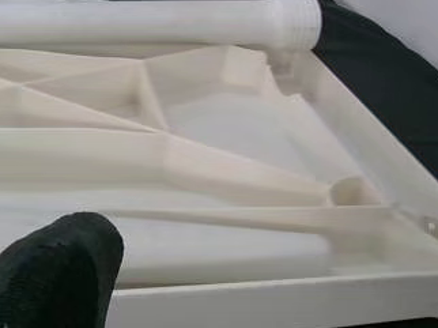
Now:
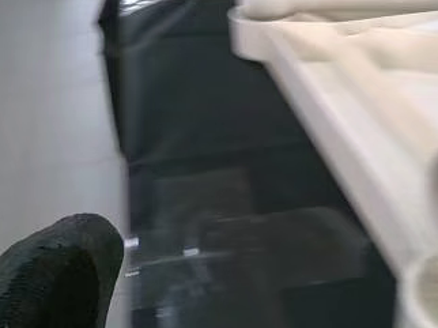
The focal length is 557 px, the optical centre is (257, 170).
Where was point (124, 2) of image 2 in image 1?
out of view
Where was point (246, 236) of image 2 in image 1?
out of view
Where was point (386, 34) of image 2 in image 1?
out of view
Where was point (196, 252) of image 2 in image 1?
out of view
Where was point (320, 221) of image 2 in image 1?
out of view
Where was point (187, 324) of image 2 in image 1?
out of view
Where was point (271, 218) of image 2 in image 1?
out of view
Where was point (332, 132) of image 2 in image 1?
out of view
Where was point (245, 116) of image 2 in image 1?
out of view
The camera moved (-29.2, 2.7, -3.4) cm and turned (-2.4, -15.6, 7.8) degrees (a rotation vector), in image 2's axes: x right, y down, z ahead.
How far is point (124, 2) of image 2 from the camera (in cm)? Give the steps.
Same point in image 1: out of view, so can't triangulate
Estimated depth ≈ 62.8 cm
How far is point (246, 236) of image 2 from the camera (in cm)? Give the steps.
Same point in image 1: out of view, so can't triangulate
Estimated depth ≈ 29.0 cm
